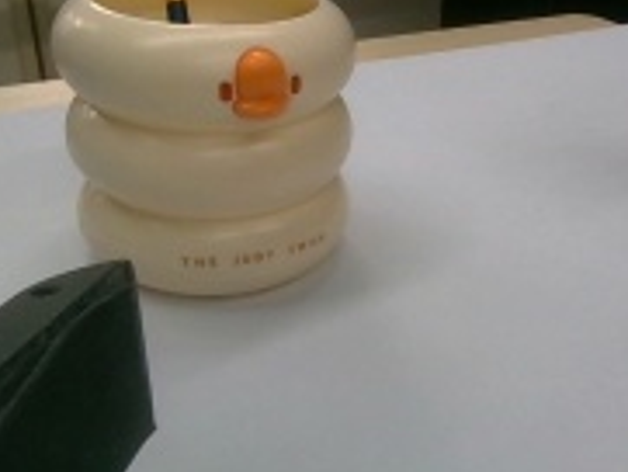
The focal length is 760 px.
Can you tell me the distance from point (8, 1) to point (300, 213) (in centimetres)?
132.2

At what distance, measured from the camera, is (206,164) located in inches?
9.92

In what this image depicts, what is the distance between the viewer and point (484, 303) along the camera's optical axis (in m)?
0.283

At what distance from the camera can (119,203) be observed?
0.274 m

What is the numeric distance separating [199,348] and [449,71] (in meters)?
0.324

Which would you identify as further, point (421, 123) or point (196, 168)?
point (421, 123)

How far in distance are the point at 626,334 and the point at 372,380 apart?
9.8 cm

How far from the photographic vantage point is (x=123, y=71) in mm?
242

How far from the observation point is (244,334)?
267 millimetres

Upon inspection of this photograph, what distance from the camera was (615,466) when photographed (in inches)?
8.37

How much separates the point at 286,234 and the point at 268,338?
3.8 centimetres

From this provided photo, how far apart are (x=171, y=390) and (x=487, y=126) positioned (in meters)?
0.263

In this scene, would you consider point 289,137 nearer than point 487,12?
Yes

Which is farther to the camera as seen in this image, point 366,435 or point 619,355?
point 619,355

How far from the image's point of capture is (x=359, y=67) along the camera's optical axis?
1.680 feet

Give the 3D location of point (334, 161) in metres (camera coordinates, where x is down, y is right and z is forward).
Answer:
(-0.027, 0.008, 0.278)

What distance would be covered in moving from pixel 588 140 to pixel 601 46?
0.200 meters

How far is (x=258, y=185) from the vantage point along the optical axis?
0.845ft

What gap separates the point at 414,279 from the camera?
0.296m

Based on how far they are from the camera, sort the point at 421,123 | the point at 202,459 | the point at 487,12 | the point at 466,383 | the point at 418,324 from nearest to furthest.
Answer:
the point at 202,459
the point at 466,383
the point at 418,324
the point at 421,123
the point at 487,12

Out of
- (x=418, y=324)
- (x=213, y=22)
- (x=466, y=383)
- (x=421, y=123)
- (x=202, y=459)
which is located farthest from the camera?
(x=421, y=123)

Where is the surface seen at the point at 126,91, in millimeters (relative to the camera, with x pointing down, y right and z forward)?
(-45, -57, 244)

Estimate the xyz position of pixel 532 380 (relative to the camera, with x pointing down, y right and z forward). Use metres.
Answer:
(0.049, 0.073, 0.245)
